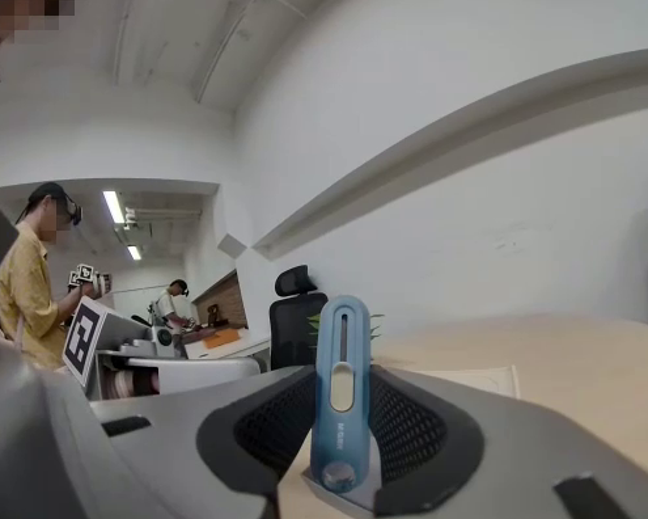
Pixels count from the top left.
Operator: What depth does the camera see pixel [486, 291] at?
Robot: 0.60 m
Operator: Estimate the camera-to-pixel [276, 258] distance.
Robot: 1.64 m
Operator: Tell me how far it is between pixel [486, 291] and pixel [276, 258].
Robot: 1.45 m
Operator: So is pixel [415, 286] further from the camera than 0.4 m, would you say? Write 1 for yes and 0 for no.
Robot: 1
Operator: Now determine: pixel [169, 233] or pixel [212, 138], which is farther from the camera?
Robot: Pixel [169, 233]
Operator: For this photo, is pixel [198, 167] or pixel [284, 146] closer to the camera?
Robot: Pixel [284, 146]
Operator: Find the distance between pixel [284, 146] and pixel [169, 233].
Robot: 4.94 m
